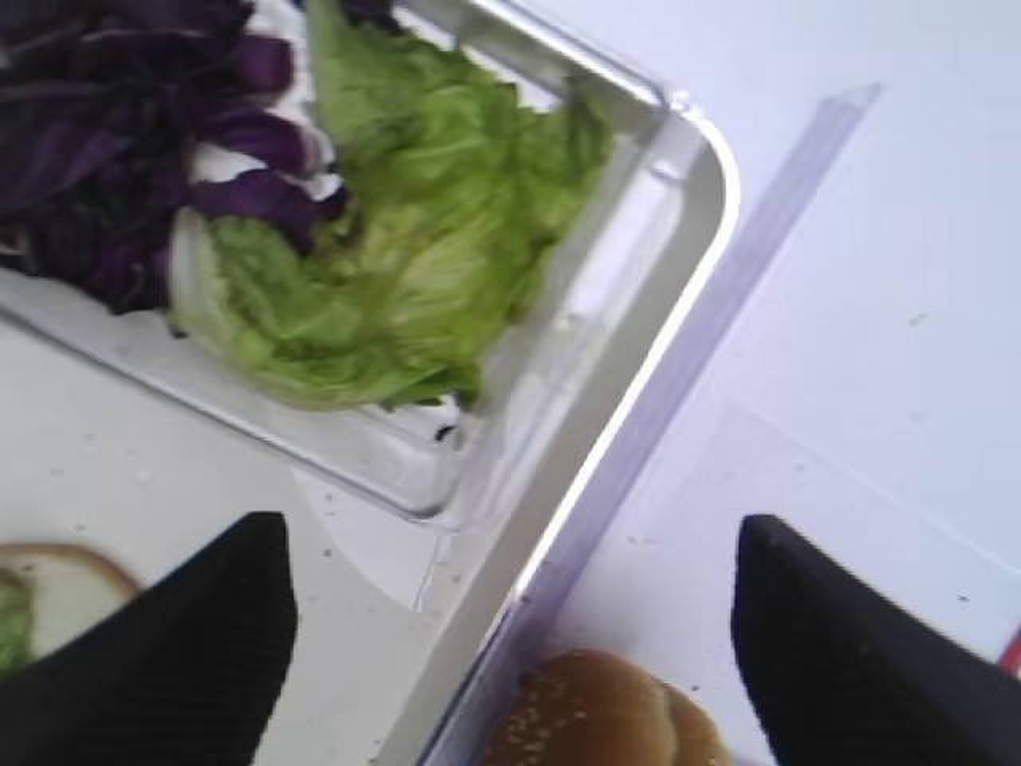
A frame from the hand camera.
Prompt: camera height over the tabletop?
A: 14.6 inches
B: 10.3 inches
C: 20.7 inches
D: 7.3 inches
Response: B

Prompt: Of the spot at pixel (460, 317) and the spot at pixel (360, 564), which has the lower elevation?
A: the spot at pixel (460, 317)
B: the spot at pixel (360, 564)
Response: B

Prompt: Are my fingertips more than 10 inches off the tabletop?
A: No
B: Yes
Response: A

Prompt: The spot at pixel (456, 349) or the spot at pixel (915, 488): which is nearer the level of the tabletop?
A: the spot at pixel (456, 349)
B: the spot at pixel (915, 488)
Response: B

